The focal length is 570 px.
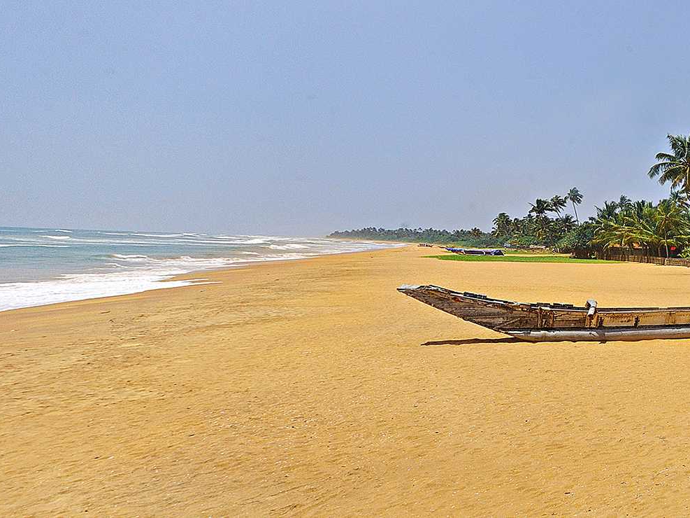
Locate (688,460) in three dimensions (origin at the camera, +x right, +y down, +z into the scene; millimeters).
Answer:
(2650, 1564, 4118)

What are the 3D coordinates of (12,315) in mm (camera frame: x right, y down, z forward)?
(-7217, 1242, 13655)

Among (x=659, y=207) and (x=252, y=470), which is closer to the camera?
(x=252, y=470)

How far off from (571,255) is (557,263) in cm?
1838

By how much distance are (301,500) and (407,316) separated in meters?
8.47

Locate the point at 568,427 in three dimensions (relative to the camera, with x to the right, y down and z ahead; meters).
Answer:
(2.04, 1.53, 4.98)

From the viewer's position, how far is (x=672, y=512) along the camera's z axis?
3.40 meters

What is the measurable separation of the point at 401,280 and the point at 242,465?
62.7 feet

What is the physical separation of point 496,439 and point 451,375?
84.6 inches

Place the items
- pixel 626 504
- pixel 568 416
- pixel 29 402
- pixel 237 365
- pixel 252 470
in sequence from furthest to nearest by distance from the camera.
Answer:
pixel 237 365
pixel 29 402
pixel 568 416
pixel 252 470
pixel 626 504

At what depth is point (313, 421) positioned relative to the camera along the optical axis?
5.48m

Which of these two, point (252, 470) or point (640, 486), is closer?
point (640, 486)

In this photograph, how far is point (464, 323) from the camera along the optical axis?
10867mm

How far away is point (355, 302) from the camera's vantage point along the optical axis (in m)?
15.3

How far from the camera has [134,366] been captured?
8.03 meters

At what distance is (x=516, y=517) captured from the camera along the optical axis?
11.4ft

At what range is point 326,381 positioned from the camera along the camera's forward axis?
695cm

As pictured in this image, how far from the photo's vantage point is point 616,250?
50.3 m

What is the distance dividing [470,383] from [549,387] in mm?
895

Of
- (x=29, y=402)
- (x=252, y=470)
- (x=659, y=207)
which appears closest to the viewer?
(x=252, y=470)

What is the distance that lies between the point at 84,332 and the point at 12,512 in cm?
742

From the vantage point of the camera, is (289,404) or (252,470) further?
(289,404)

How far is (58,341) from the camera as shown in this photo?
33.2ft
